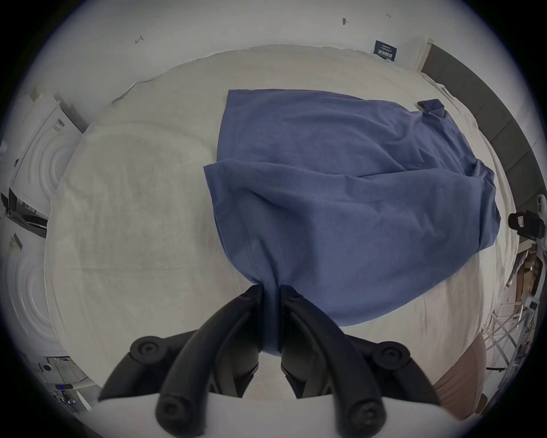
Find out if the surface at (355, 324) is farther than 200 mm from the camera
no
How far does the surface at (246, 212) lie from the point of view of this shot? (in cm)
14 cm
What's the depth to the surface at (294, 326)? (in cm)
7 cm
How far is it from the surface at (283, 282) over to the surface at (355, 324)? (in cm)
9 cm
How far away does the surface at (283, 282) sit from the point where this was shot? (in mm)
123 mm
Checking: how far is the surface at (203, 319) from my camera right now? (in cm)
13 cm
